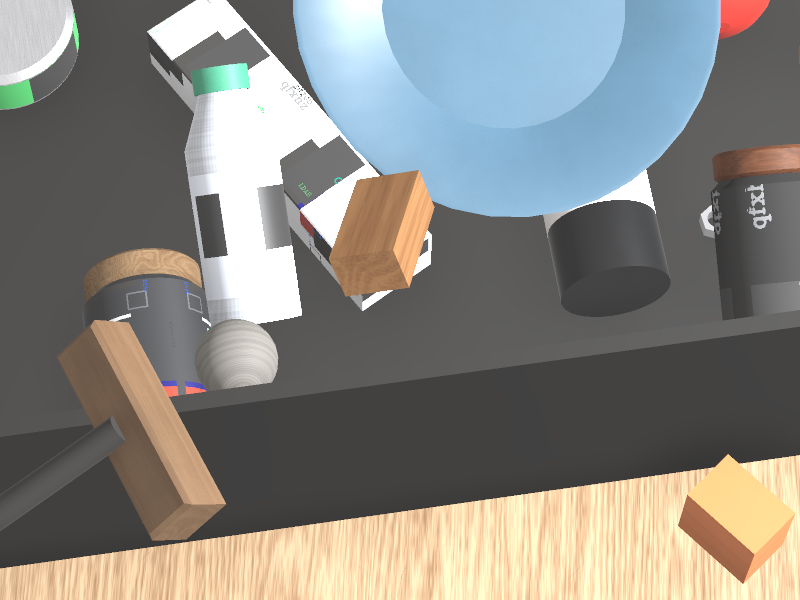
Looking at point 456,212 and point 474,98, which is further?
point 456,212

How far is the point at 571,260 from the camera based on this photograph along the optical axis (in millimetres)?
1357

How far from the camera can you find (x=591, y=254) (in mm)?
1350

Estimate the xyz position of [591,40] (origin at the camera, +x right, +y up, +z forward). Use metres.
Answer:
(0.101, 0.137, 1.342)

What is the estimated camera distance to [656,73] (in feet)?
4.389

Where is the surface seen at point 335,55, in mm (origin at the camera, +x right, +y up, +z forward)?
(-33, 126, 1312)

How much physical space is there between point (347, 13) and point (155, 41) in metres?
0.157

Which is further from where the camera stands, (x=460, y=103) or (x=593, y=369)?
(x=460, y=103)

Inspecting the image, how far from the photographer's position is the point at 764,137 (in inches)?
56.96

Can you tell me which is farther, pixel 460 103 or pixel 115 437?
pixel 460 103

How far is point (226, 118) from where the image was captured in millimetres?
1322

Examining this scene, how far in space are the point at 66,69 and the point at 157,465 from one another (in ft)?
1.634

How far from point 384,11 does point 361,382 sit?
0.230 metres

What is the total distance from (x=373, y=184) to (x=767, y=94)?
28.0cm

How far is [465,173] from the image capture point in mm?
1317

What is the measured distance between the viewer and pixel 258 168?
1.321 metres

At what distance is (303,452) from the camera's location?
125.5 centimetres
